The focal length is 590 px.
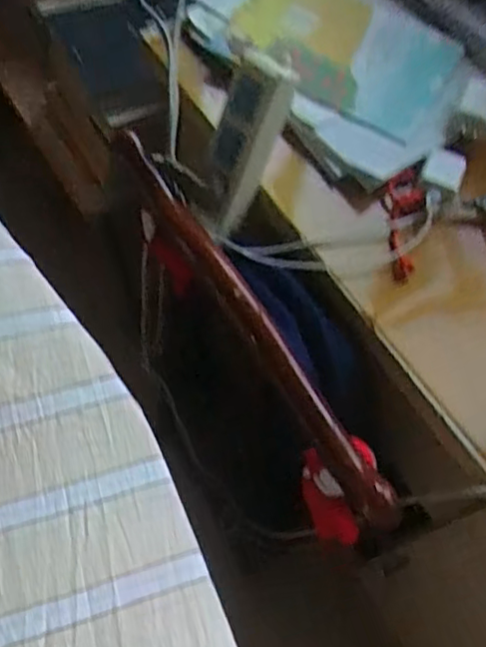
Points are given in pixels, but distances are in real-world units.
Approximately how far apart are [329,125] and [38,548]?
18.14 inches

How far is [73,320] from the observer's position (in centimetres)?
53.4

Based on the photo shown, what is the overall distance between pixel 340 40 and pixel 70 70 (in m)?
0.426

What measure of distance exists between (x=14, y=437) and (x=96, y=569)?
0.434ft

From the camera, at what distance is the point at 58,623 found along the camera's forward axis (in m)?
0.375

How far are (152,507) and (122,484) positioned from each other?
0.031 metres

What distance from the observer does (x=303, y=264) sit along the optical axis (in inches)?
22.33

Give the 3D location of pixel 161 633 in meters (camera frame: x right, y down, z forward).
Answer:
(-0.057, 0.218, 0.386)

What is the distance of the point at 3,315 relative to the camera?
1.705 feet

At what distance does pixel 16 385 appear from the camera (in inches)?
19.20

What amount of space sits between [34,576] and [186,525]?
12.0cm

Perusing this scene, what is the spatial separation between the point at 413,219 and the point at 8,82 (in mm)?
757

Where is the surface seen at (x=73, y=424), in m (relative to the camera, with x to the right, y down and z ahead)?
(-0.142, 0.084, 0.477)

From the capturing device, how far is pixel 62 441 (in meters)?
0.465

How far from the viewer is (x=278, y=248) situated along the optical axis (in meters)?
0.583

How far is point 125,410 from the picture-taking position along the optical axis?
19.39 inches

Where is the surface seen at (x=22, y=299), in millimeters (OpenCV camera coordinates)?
(-204, -22, 539)

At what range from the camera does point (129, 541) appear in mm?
422
